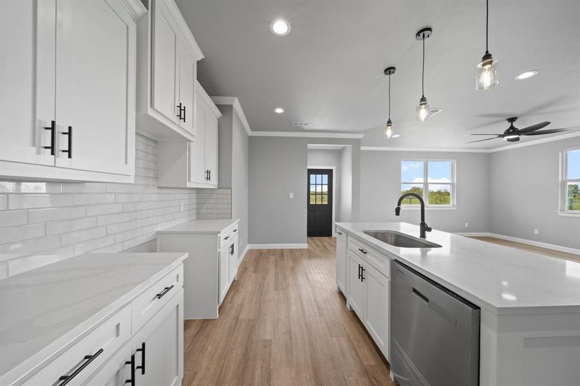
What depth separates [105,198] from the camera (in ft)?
5.04

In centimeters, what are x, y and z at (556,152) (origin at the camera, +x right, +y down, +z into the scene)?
(634, -96, 548)

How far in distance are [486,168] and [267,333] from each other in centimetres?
843

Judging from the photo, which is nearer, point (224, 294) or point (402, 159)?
point (224, 294)

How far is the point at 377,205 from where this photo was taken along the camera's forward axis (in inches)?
277

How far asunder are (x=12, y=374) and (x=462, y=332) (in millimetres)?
1351

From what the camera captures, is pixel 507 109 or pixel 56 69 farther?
pixel 507 109

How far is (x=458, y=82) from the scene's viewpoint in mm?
2906

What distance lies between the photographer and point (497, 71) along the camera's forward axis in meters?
1.47

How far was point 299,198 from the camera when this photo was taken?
5.34 metres

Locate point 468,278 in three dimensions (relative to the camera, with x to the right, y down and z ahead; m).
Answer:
(0.80, 0.39, 1.04)

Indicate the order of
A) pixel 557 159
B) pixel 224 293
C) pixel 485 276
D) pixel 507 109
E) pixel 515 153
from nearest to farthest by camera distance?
pixel 485 276 < pixel 224 293 < pixel 507 109 < pixel 557 159 < pixel 515 153

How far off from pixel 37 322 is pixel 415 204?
7.82 metres

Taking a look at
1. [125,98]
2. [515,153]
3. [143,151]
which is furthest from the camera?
[515,153]

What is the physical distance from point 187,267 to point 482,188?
8.62 metres

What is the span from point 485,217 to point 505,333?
833 centimetres

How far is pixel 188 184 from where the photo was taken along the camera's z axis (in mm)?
2395

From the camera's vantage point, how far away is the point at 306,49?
2266 millimetres

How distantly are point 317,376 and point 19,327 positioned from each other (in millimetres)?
1622

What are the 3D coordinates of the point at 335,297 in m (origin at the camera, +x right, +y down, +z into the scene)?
(0.56, 1.28, 2.81)

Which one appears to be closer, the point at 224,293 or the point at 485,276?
the point at 485,276

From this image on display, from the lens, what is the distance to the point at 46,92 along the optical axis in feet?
2.68

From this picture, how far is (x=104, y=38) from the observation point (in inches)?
43.8
